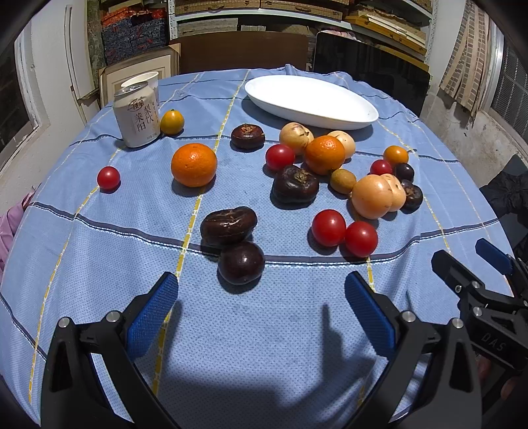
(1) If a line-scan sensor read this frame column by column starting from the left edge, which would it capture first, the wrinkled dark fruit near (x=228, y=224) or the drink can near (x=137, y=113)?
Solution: The drink can
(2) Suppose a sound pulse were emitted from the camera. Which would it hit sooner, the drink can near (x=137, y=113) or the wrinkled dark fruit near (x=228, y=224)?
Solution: The wrinkled dark fruit
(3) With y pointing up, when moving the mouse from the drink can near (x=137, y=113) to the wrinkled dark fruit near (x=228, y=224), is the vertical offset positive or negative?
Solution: Negative
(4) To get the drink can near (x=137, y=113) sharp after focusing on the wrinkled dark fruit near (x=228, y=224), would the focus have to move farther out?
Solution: Yes
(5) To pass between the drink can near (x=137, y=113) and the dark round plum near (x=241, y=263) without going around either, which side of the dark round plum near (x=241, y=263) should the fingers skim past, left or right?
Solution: Left
